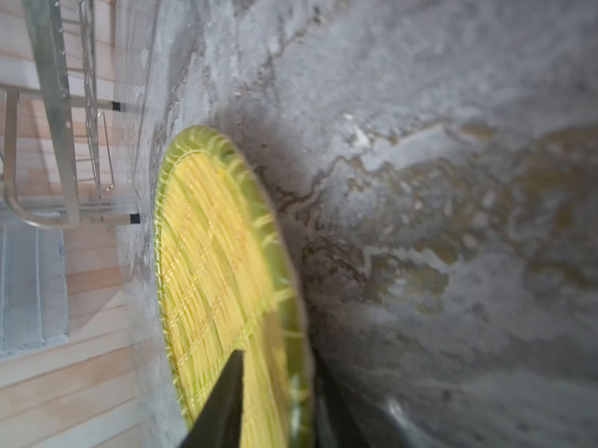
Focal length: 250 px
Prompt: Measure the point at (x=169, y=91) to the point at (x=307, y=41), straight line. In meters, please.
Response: 0.181

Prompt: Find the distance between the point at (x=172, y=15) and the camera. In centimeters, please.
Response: 19.4

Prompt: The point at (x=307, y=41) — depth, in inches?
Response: 3.7

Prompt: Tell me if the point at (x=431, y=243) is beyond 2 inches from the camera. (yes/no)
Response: Yes

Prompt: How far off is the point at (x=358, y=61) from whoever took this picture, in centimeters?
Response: 7.9

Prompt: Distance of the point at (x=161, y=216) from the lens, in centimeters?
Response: 19.4

